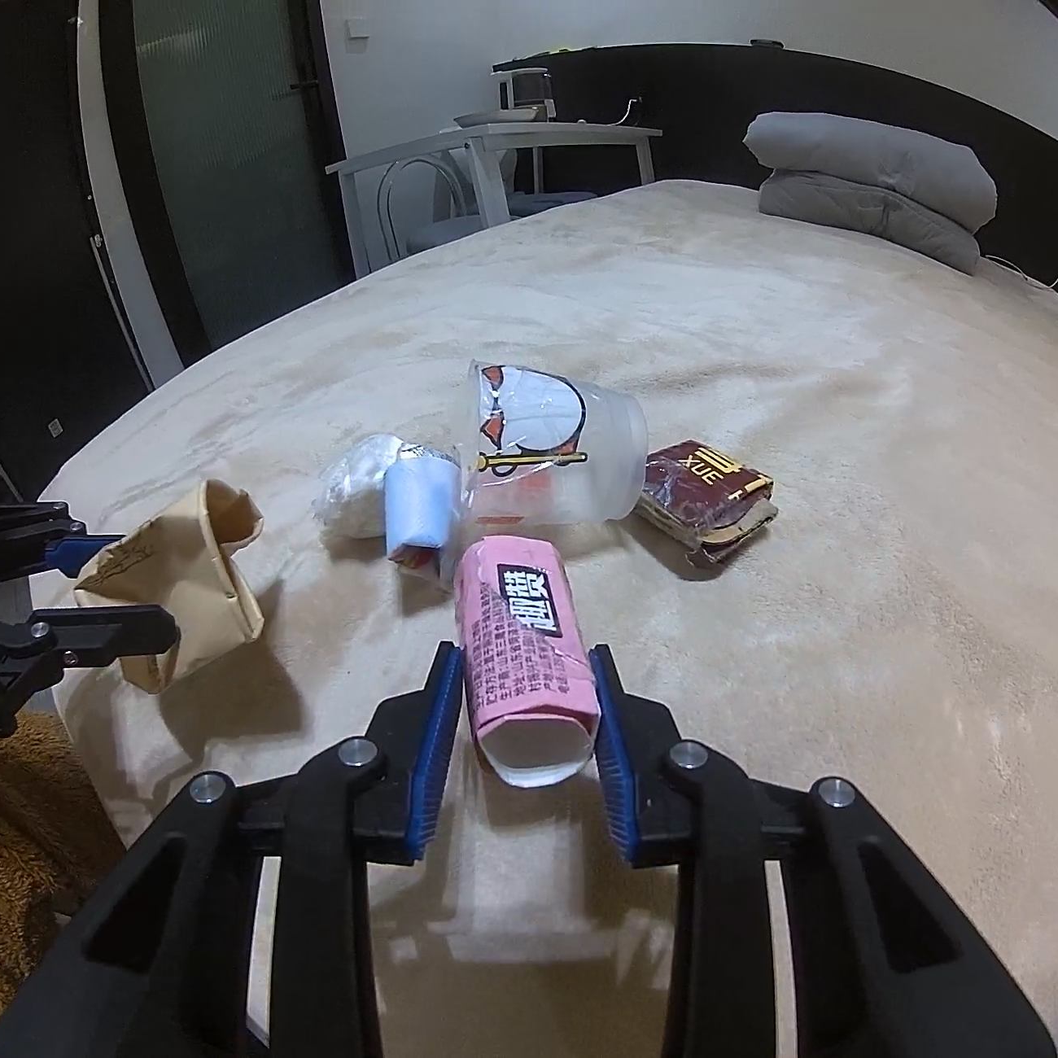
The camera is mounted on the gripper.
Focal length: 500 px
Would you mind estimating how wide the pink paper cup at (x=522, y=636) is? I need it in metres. The real-world width of the pink paper cup at (x=522, y=636) is close to 0.027 metres.
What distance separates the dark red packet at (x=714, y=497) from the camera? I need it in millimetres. The dark red packet at (x=714, y=497) lies at roughly 201 millimetres from the camera.
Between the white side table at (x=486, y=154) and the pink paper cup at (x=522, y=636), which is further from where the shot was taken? Between the pink paper cup at (x=522, y=636) and the white side table at (x=486, y=154), the one lying at greater depth is the white side table.
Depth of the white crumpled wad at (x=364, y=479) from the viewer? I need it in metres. From where the picture was taken, the white crumpled wad at (x=364, y=479) is about 0.199 metres away.
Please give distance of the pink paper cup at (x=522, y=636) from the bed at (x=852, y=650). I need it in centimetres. The direct distance between the pink paper cup at (x=522, y=636) and the bed at (x=852, y=650) works out to 13.7 centimetres.
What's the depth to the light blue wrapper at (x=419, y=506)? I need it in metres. The light blue wrapper at (x=419, y=506) is at a depth of 0.182 metres.
